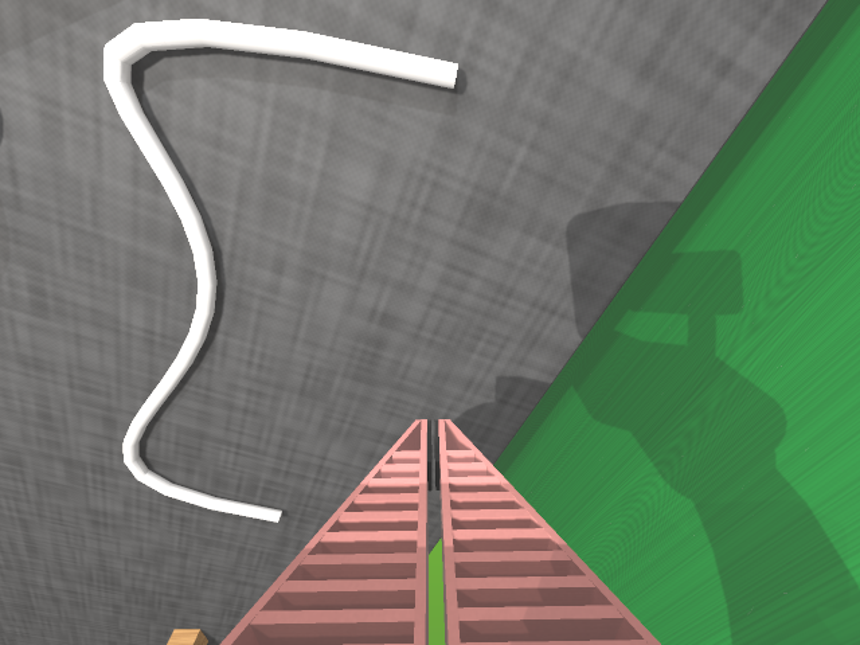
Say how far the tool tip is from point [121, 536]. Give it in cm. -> 24.7 centimetres
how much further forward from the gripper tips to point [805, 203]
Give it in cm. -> 27.0 centimetres
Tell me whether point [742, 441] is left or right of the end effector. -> Right
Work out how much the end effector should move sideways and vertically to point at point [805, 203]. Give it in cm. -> Right by 35.4 centimetres; up by 2.4 centimetres
